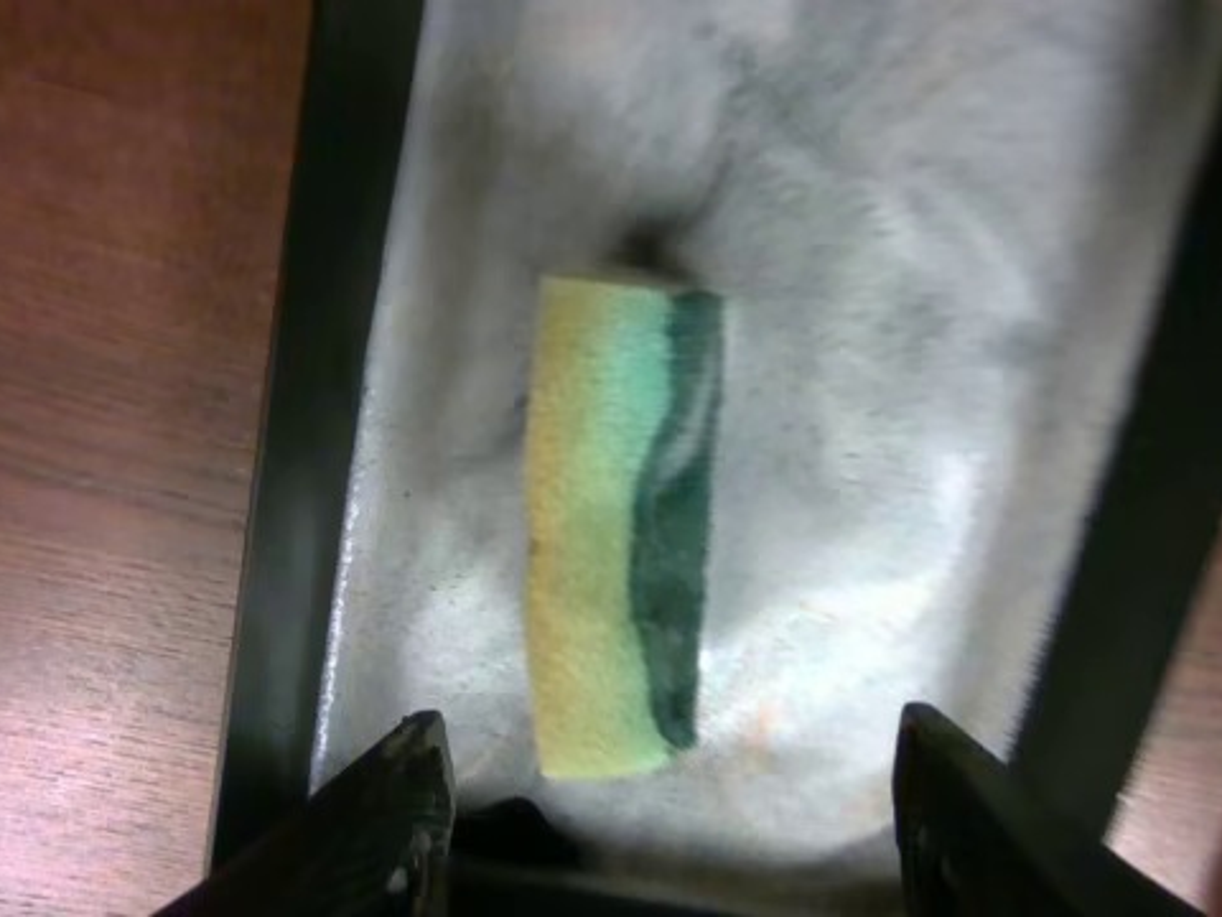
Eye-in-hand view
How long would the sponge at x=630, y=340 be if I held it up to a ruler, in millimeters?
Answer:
Around 91 mm, longest side.
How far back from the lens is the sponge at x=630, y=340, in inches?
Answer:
5.4 in or so.
